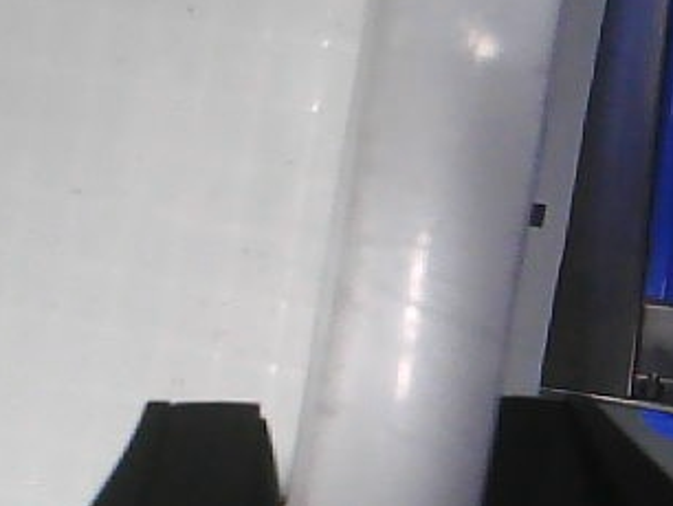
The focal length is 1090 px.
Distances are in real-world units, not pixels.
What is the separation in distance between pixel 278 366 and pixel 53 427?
0.07 meters

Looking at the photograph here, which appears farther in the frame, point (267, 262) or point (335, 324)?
point (267, 262)

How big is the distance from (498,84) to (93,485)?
10.76 inches

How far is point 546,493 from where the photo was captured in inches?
3.90

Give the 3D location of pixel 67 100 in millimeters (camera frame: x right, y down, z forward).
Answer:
(-82, -47, 330)

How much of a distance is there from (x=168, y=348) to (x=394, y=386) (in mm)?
247

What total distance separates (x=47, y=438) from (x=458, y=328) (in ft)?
0.89

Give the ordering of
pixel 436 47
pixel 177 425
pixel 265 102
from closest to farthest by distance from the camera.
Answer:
pixel 436 47
pixel 177 425
pixel 265 102

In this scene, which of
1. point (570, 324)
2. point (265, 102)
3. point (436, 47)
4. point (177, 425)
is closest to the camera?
point (436, 47)

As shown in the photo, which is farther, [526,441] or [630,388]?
[630,388]

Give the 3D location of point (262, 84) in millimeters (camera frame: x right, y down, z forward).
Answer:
(-22, -50, 318)

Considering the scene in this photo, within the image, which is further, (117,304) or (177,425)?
(117,304)

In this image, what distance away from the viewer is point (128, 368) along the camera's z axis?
1.085 feet

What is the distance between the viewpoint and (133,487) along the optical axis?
0.325 ft

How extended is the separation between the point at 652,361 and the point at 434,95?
0.38 metres

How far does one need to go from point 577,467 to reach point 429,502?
0.02 meters

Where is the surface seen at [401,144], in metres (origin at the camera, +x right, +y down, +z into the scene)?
(0.005, -0.009, 0.088)

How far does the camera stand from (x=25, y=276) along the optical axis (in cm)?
33.5

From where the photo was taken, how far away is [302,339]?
31.9cm

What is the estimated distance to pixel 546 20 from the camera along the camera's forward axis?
8.7 cm

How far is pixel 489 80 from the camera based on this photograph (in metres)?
0.09

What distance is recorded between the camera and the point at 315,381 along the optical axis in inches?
3.50

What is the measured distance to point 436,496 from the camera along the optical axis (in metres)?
0.09
